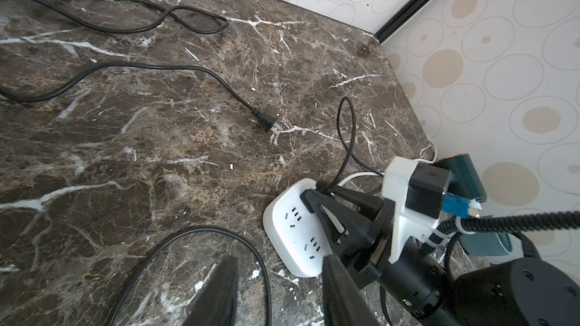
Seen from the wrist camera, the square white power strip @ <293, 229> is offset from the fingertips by 1.8 cm right.
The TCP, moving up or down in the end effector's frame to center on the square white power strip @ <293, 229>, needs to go 12.8 cm down.
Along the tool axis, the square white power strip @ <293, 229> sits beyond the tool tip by 13.8 cm.
